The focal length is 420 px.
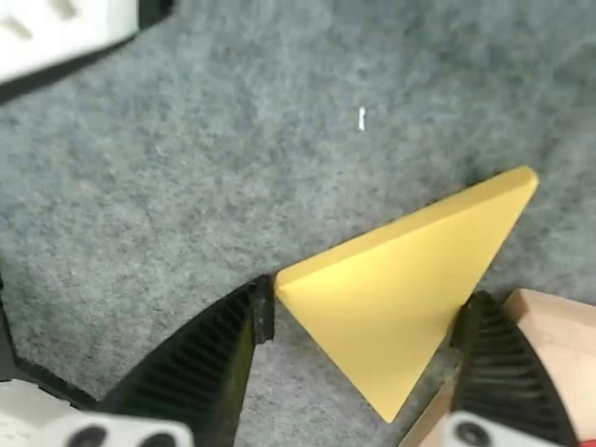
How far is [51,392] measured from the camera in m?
0.174

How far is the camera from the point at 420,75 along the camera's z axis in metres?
0.096

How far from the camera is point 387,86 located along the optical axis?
98 millimetres

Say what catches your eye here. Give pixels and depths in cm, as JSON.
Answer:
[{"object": "yellow triangle", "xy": [400, 280], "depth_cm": 12.3}]

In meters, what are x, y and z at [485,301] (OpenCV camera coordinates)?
(0.055, 0.024, 0.123)

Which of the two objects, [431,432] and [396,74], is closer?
[396,74]

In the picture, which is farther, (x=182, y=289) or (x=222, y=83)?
(x=182, y=289)

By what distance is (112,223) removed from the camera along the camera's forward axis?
0.417 feet

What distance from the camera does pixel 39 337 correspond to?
160mm

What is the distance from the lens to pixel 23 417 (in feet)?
0.535

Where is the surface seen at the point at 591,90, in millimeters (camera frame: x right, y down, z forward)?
(67, -29, 95)

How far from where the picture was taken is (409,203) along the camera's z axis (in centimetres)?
11.5

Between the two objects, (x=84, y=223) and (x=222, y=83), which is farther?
(x=84, y=223)

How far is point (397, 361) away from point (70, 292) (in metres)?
0.113

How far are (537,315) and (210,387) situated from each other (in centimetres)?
9.0

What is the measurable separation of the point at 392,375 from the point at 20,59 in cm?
13.8

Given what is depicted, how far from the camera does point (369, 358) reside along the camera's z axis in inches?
5.58

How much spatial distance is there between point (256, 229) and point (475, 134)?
63 millimetres
